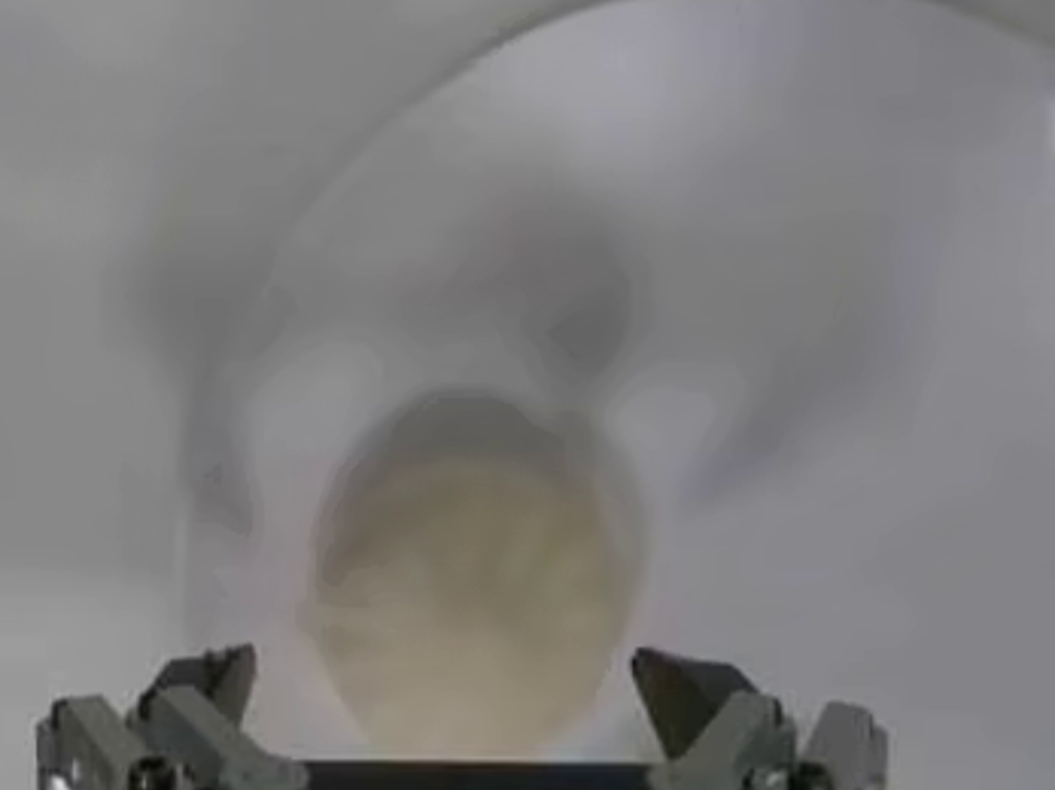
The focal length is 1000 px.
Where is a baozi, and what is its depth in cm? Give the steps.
Position in the image: (466, 569)
Edges: (311, 607), (627, 607)
Size in pixels = 627 - 311 = 316 px
Physical size: about 8.9 cm
Distance from the camera = focal length * physical size / size in pixels = 1000 * 8.9 / 316 = 28.2 cm
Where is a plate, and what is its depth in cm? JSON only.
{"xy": [1001, 326], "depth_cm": 28.4}
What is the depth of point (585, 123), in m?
0.271
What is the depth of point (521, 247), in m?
0.274
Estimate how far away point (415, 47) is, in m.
0.280
